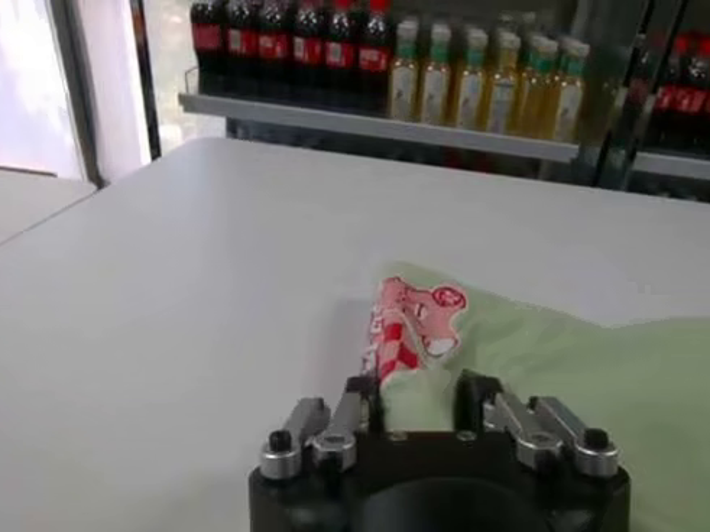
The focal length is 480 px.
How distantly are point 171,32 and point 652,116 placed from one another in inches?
58.16

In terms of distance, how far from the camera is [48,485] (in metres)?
0.204

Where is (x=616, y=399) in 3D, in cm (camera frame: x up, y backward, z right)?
(-7.5, -25.2, 14.6)

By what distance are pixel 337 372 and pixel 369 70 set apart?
0.889 metres

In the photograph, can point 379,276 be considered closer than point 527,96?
Yes

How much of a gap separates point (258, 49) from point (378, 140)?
1.209ft

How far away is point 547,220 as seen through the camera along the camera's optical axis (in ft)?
1.493

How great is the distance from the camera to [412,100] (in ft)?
3.372

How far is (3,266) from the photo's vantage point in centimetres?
33.4

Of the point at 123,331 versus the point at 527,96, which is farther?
the point at 527,96

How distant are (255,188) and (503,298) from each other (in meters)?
0.269

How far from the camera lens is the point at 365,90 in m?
1.045

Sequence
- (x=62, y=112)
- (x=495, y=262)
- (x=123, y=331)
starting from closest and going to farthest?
(x=123, y=331), (x=495, y=262), (x=62, y=112)

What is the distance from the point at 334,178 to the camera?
1.656 feet

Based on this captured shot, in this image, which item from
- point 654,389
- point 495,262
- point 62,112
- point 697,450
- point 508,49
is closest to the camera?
point 697,450

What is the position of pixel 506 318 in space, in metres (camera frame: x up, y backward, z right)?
(-0.034, -0.300, 0.099)

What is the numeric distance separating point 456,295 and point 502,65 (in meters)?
0.836

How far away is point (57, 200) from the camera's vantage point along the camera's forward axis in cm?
41.8

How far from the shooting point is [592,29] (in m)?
1.083

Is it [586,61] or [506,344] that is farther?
[586,61]

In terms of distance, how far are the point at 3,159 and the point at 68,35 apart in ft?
2.011

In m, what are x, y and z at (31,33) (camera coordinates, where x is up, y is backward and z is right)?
(0.809, -1.748, -1.126)

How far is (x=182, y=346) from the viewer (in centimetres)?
27.8
